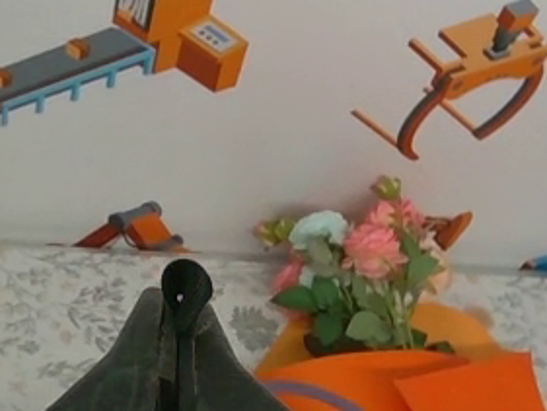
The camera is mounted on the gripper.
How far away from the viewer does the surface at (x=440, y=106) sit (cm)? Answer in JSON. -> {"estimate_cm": 87.7}
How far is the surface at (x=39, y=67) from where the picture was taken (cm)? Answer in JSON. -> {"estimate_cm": 72.9}
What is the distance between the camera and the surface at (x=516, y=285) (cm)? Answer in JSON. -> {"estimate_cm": 106.7}
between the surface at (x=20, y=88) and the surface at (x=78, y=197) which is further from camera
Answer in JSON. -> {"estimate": "surface at (x=78, y=197)"}
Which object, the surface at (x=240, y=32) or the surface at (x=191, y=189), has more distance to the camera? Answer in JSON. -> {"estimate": "surface at (x=191, y=189)"}
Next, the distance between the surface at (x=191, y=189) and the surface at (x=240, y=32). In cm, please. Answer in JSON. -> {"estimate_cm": 21.4}
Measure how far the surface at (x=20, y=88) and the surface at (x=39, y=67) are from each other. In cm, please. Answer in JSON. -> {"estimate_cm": 3.2}
